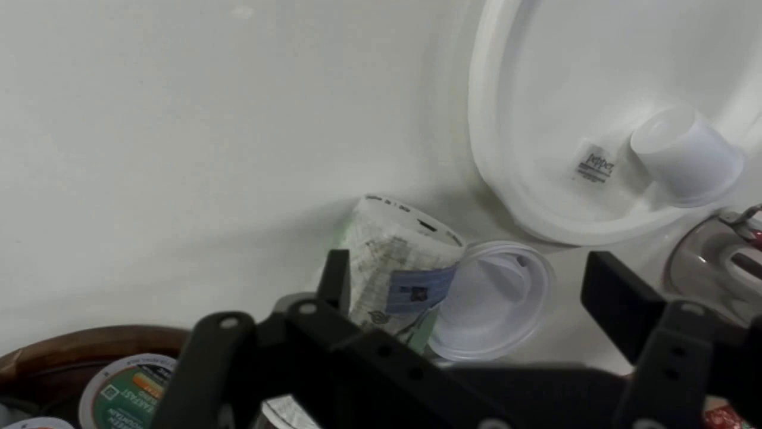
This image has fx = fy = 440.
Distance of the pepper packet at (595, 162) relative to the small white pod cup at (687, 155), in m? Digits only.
0.047
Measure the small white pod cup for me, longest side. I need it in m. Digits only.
0.059
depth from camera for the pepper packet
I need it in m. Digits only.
0.272
